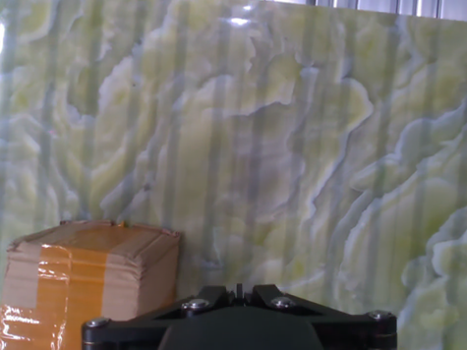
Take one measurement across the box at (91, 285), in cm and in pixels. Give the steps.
True size ≈ 13.7 cm
Edges: (4, 285), (174, 285)
Size in pixels = 174 - 4 = 170 px
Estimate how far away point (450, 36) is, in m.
0.42
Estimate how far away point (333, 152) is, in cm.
41.7
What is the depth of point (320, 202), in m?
0.42
